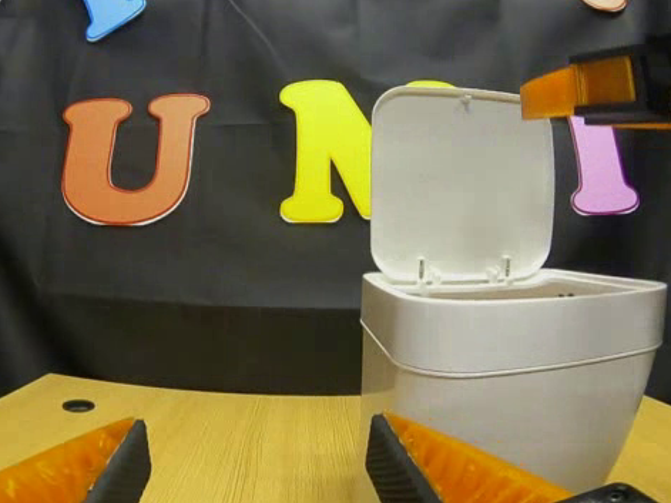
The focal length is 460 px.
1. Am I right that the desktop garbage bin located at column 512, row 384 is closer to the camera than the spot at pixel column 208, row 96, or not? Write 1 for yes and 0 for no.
1
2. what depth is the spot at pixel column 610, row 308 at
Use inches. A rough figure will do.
8 in
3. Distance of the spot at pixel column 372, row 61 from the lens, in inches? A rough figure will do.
31 in
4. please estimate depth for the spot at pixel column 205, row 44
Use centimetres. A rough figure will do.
78 cm
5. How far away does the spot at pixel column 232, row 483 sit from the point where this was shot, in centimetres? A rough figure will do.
41 cm
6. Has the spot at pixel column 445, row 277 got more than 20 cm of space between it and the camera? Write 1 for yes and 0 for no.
1
